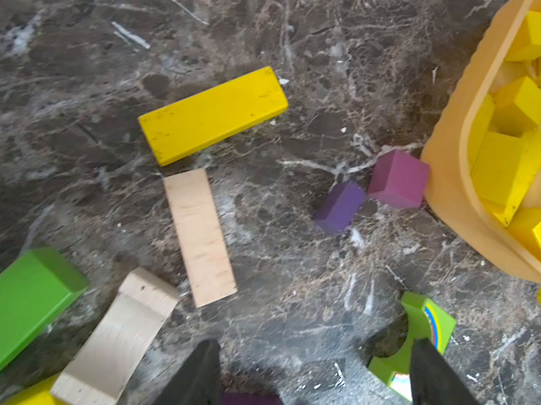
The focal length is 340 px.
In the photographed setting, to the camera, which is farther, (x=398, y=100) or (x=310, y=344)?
(x=398, y=100)

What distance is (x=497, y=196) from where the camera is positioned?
236 millimetres

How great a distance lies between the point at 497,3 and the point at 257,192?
0.964 ft

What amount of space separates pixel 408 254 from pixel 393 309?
4.0 centimetres

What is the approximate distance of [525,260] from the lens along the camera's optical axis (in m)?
0.198

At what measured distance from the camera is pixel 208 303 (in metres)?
0.226

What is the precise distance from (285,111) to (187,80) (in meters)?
0.070

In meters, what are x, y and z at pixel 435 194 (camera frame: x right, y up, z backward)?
(0.121, 0.006, -0.234)

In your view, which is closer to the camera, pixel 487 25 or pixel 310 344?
pixel 310 344

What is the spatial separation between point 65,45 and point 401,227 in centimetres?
25.5

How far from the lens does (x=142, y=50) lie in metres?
0.228

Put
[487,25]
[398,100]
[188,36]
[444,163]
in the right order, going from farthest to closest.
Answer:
[487,25]
[398,100]
[188,36]
[444,163]

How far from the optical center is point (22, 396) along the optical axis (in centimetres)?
19.4

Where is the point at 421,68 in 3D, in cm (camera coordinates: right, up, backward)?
(13.0, 10.8, -26.8)

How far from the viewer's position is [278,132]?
0.792 ft

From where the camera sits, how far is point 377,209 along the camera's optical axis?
25.2 centimetres

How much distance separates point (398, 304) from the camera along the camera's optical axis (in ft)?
0.820

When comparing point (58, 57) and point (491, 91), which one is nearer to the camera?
point (58, 57)

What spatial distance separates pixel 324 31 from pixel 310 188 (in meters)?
0.118

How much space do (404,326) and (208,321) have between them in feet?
0.458

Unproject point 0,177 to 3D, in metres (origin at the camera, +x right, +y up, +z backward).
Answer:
(-0.149, 0.015, -0.211)

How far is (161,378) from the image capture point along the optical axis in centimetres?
22.0

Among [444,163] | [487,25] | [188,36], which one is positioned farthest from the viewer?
[487,25]
